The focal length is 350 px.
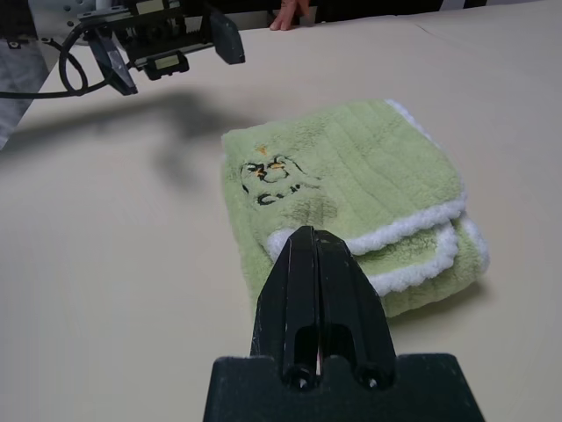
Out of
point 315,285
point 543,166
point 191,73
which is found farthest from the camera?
point 191,73

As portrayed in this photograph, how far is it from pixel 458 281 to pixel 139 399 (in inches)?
6.28

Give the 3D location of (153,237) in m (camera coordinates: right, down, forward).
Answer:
(-0.081, 0.018, 0.225)

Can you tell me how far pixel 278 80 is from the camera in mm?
415

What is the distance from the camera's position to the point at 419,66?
451mm

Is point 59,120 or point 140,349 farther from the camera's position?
point 59,120

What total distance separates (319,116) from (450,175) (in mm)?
93

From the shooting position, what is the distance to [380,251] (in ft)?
0.548

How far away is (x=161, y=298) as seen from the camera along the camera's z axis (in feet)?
0.625

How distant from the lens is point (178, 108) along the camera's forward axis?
0.365 meters

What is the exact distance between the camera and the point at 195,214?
9.51 inches

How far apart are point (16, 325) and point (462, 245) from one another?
0.231 meters

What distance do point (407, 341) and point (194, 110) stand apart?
29.5cm

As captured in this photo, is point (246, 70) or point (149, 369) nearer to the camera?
point (149, 369)

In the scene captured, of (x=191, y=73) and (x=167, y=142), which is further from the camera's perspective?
(x=191, y=73)

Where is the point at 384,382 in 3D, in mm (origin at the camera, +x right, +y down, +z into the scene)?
(19, 31, 62)

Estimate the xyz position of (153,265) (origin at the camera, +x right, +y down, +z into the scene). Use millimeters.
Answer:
(-74, 33, 208)

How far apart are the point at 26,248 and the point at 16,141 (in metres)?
0.157

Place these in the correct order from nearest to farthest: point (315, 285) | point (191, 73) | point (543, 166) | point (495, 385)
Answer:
point (315, 285) → point (495, 385) → point (543, 166) → point (191, 73)

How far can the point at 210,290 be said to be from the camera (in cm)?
19.4

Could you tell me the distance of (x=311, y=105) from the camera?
0.360 meters

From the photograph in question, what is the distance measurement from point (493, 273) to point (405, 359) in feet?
0.556

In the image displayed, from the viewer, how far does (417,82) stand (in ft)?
1.355
